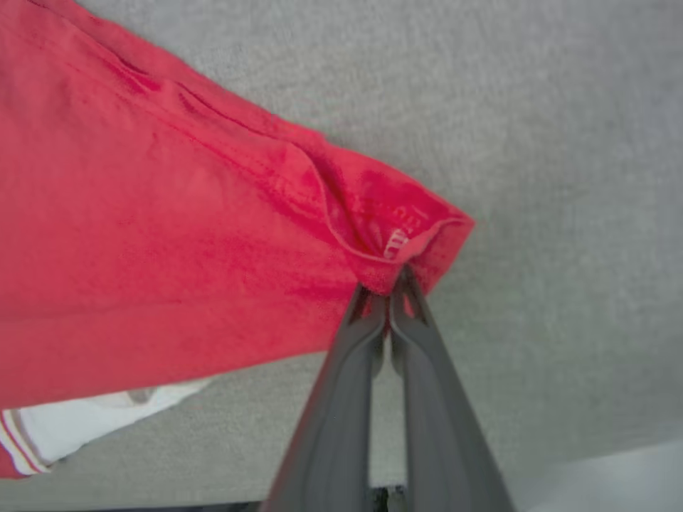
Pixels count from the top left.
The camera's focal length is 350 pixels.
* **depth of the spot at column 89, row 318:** 0.168 m
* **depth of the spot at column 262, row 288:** 0.147 m
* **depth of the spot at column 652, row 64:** 0.107 m
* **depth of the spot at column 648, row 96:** 0.109 m
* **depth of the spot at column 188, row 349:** 0.159 m
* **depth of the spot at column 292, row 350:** 0.150 m
